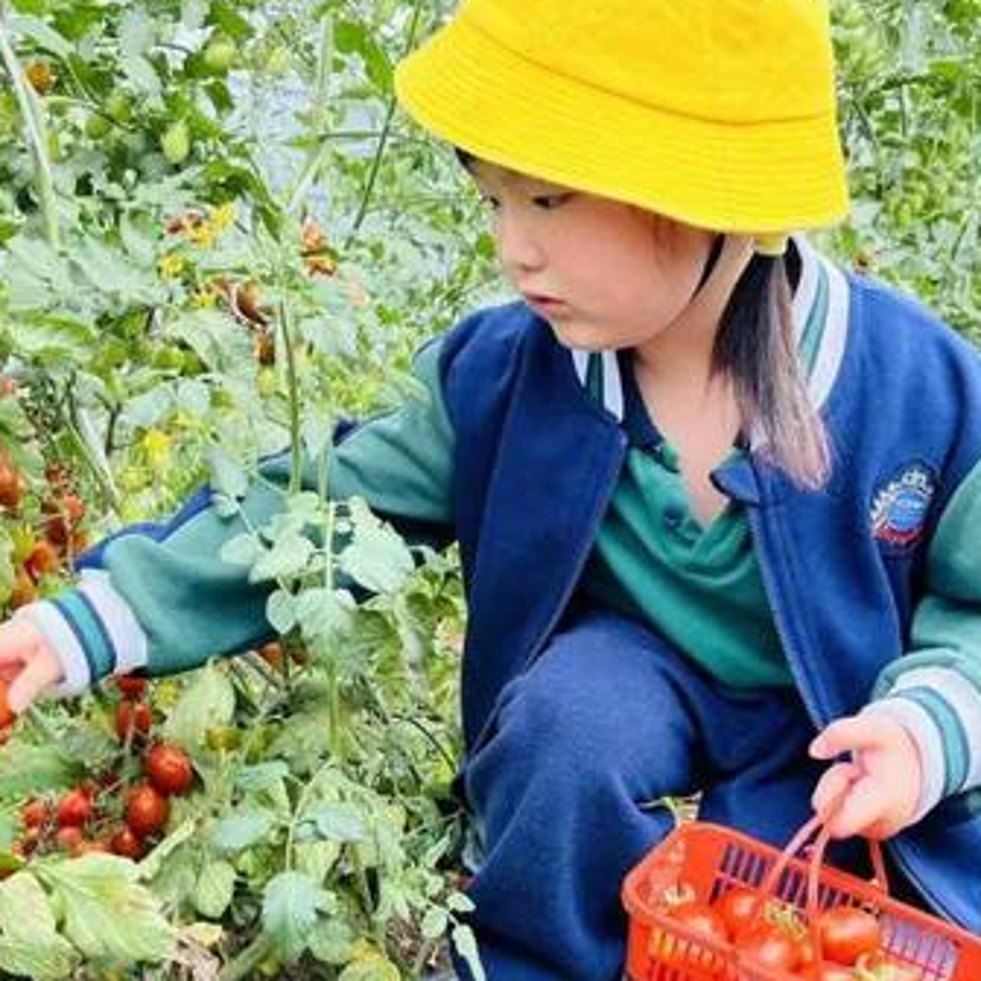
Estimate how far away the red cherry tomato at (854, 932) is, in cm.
152.5
